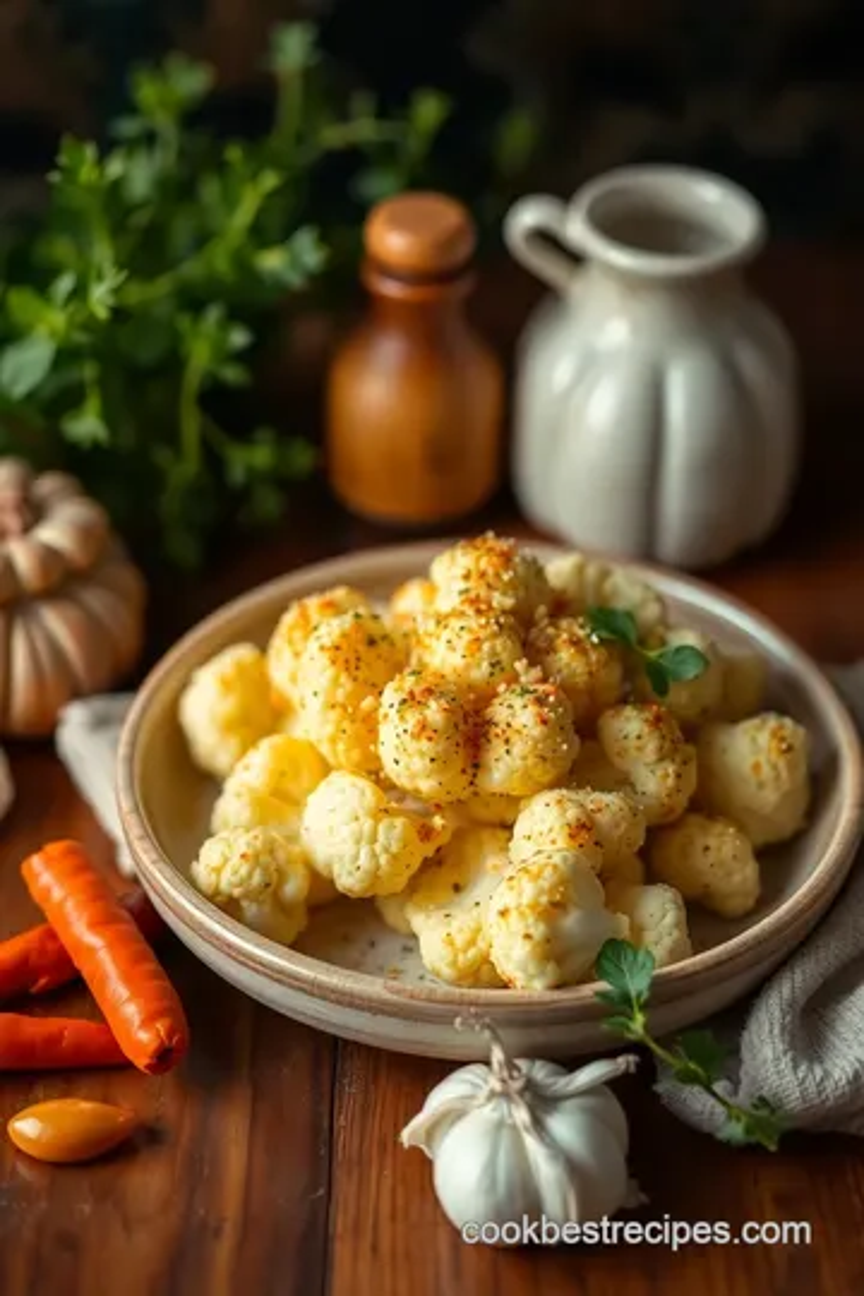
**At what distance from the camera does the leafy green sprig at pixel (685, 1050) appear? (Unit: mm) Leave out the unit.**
869

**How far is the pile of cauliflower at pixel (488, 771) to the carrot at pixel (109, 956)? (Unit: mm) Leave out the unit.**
128

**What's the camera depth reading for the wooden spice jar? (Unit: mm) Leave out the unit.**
1085

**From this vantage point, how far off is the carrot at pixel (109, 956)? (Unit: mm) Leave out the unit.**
916

